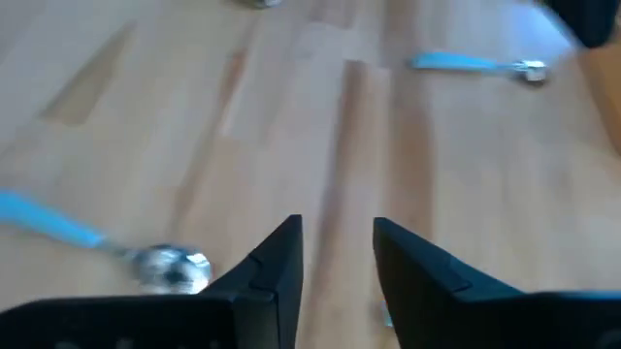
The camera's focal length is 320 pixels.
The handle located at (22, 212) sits 8.2 in from the gripper's fingertips.
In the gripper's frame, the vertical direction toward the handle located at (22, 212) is down.
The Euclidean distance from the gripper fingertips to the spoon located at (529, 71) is 13.2 in.
